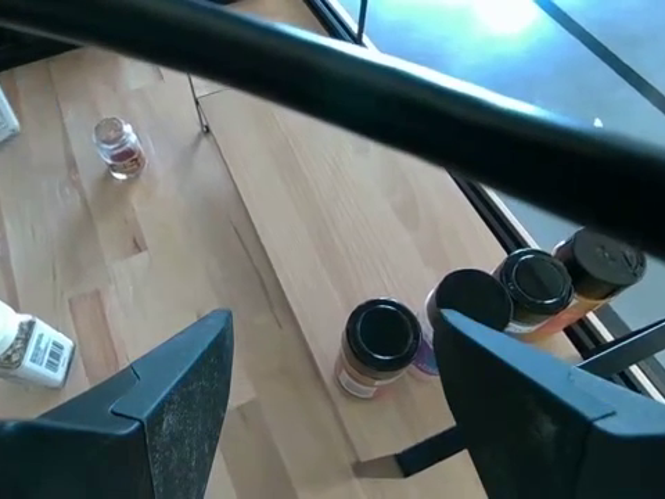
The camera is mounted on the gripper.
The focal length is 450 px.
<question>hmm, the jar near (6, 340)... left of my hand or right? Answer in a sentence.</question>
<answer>To center on the jar near (6, 340), the arm must translate left.</answer>
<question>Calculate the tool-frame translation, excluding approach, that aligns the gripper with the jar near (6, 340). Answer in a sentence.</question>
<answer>To line the gripper up with the jar near (6, 340) in its own frame, it should move 8.4in to the left and 4.4in down.</answer>
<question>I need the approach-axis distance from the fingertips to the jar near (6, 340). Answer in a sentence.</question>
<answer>The fingertips would come level with the jar near (6, 340) after a forward move of 6.9in.</answer>
